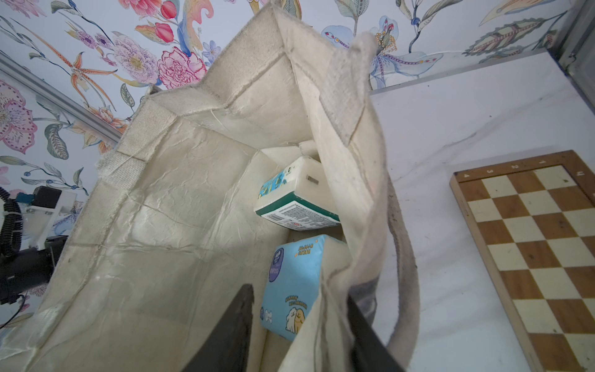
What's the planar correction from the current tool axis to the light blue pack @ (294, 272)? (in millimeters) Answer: The alignment correction needed for the light blue pack @ (294, 272) in the gripper's frame is 3 mm to the right and 112 mm down.
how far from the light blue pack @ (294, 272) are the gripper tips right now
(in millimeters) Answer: Distance is 157 mm.
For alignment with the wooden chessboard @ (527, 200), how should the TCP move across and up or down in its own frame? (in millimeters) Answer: It's 277 mm to the right and 43 mm down.
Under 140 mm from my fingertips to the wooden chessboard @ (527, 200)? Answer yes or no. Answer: no
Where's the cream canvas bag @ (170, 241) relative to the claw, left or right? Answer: The cream canvas bag? left.
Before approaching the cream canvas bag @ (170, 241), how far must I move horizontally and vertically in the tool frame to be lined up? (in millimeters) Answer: In gripper coordinates, pointing the fingers straight at the cream canvas bag @ (170, 241) calls for a shift of 156 mm to the left and 98 mm down.
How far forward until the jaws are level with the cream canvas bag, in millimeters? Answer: Approx. 141 mm.
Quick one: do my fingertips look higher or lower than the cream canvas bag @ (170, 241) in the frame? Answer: The fingertips are lower in the frame.
